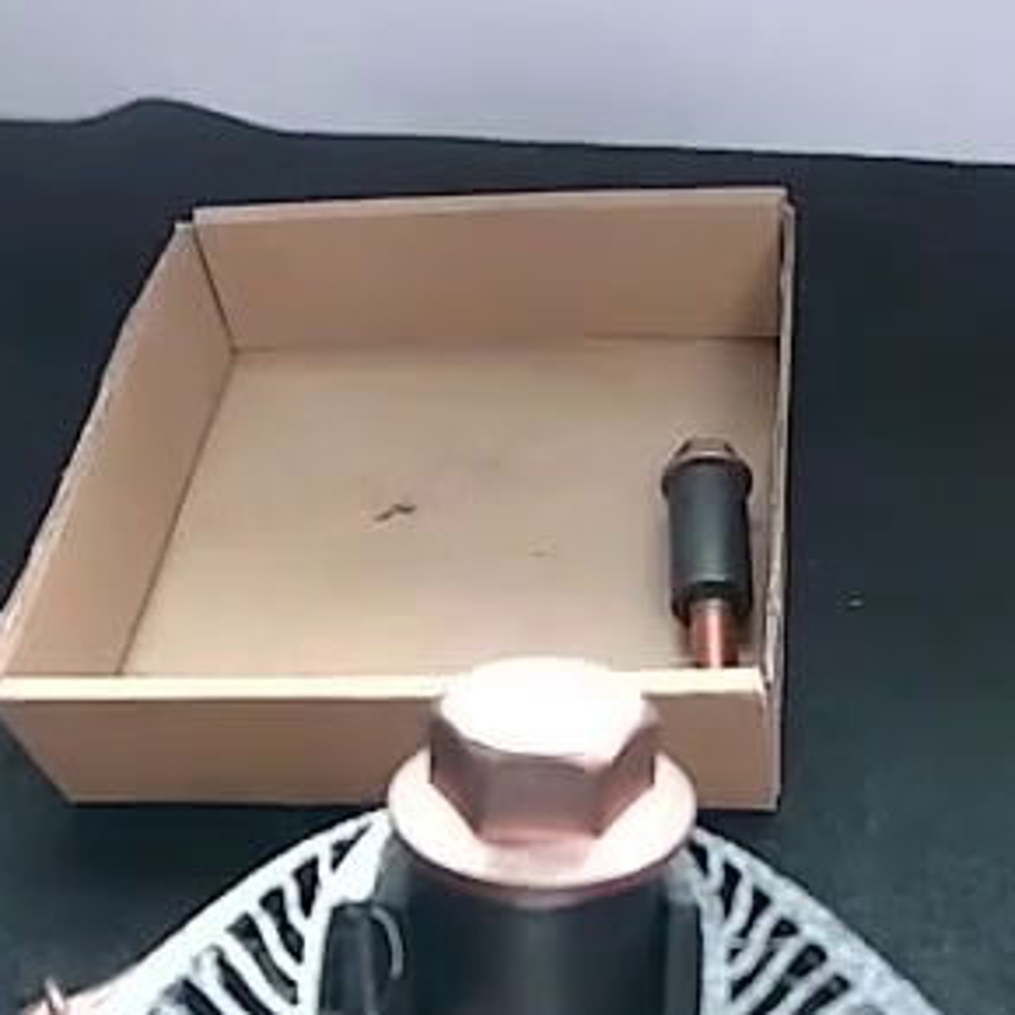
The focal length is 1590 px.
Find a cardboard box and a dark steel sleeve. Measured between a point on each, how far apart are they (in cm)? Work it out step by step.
Cardboard box: pixel (379, 439), depth ≈ 40.7 cm
Dark steel sleeve: pixel (533, 999), depth ≈ 11.8 cm
Difference across the image ≈ 8.4 cm
Depth difference = 40.7 − 11.8 = 28.9 cm
Straight-line distance = √(difference across the image² + depth difference²) = √(8.4² + 28.9²) = 30.1 cm
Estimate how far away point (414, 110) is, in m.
0.490
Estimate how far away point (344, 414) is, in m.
0.414
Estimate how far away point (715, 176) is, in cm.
46.7
